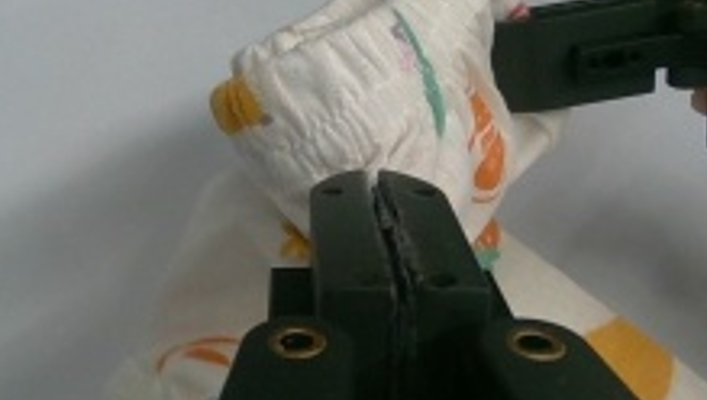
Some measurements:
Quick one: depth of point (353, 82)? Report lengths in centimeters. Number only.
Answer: 12.0
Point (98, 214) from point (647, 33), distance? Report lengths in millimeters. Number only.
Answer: 149
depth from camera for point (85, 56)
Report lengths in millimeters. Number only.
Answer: 220
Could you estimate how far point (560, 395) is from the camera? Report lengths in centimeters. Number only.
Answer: 6.5
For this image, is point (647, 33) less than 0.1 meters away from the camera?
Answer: No.
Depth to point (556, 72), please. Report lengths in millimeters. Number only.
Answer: 179
